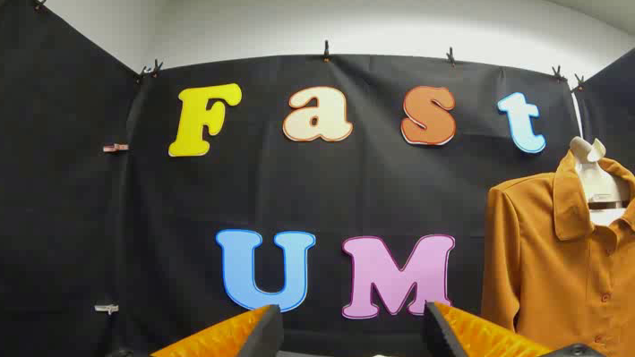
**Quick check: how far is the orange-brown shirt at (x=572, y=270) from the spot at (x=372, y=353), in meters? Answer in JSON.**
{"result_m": 0.727}

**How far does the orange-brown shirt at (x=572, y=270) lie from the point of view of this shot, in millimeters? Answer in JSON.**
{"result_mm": 288}

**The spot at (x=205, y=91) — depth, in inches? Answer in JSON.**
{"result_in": 43.7}

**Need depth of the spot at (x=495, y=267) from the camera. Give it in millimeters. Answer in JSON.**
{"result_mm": 362}

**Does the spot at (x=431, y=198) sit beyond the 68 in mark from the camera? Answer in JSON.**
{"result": false}

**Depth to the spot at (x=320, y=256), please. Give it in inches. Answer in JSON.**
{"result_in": 35.7}

